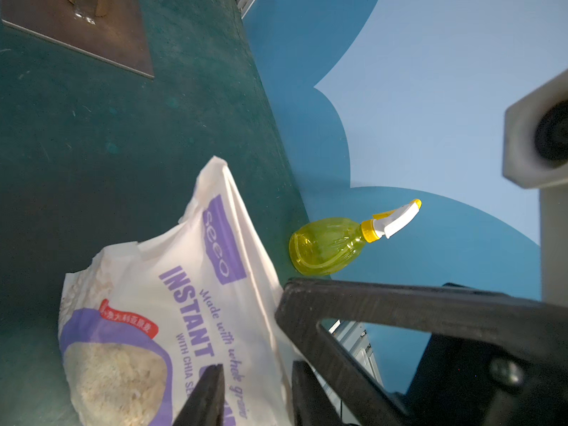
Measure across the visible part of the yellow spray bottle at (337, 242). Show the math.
Physical size: about 18.1 cm
Edge pixels: (291, 256), (408, 222)
Apparent size = sqrt((408 - 291)^2 + (256 - 222)^2) = 122 px
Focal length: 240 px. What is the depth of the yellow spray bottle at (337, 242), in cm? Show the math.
Distance = focal length * physical size / apparent size = 240 * 18.1 / 122 = 35.6 cm
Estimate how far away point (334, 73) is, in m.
0.450
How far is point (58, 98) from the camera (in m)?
0.233
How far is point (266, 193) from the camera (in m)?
0.415
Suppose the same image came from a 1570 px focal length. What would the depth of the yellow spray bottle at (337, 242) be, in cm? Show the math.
Distance = focal length * physical size / apparent size = 1570 * 18.1 / 122 = 232.9 cm
